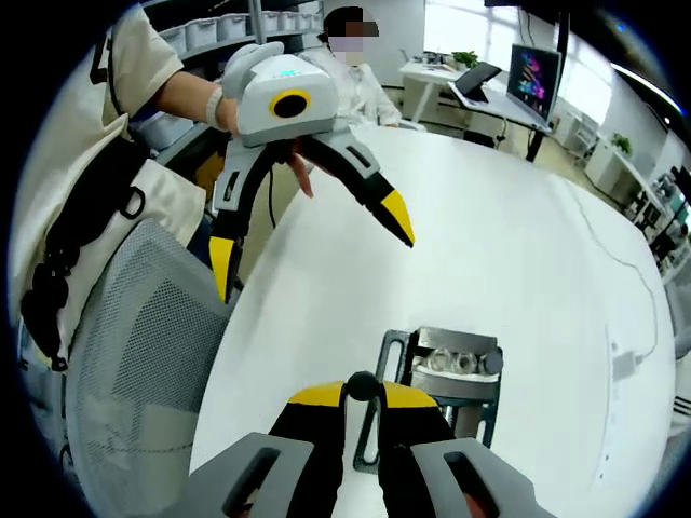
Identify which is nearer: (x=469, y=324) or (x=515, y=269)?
(x=469, y=324)

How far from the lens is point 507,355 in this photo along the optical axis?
21.1cm

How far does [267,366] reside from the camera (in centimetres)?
21.7

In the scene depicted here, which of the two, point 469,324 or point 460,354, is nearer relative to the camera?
point 460,354

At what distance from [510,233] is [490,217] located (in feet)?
0.137

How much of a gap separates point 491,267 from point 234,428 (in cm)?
37.0

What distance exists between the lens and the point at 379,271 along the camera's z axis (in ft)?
0.894

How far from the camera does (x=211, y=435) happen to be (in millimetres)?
170

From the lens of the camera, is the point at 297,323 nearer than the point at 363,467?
No

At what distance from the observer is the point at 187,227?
21.8cm

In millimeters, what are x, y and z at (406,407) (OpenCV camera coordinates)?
(19, 53, 79)

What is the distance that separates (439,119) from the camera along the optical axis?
2.377 meters

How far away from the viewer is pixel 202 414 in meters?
0.182

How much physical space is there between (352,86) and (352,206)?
0.720 m

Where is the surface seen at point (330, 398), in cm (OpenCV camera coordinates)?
(-1.1, 5.2, 8.5)

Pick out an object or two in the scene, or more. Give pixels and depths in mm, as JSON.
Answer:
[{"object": "stopper", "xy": [362, 384], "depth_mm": 116}]

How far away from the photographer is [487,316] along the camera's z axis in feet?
0.776

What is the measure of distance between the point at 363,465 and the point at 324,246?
25.9 cm
